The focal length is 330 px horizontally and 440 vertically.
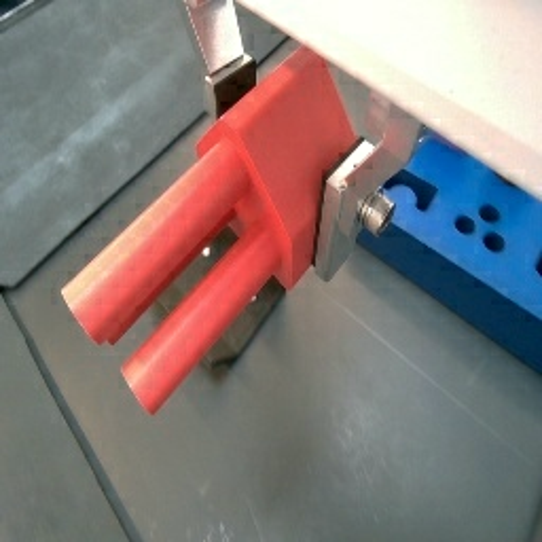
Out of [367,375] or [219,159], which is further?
[367,375]

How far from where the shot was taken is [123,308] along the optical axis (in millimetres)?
98

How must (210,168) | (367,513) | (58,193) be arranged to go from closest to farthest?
1. (210,168)
2. (367,513)
3. (58,193)

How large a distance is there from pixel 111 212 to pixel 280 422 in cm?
32.4

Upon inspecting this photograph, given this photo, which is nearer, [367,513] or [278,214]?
[278,214]

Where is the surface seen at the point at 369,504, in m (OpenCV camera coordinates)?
(0.085, 0.143, 0.266)

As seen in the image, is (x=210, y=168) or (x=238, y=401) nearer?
(x=210, y=168)

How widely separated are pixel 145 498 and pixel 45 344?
7.58 inches

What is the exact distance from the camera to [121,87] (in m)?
0.48

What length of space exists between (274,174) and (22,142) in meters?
0.46

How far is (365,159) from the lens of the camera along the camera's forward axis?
10.6 cm

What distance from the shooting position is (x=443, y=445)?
0.28m

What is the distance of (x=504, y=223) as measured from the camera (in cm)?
30.8

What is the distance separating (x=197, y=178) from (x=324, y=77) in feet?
0.17

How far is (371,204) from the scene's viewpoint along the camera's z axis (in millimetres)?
106

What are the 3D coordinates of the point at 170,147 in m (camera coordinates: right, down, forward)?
(-0.146, -0.143, 0.508)

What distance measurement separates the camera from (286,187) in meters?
0.11

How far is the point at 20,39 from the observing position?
1.407 feet

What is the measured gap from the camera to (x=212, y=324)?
111 mm

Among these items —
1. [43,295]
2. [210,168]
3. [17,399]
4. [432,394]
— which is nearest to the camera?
[210,168]

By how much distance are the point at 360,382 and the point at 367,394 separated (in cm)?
1.0

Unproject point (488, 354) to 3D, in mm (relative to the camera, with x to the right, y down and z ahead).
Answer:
(209, 59, 306)

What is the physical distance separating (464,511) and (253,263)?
25.4 cm
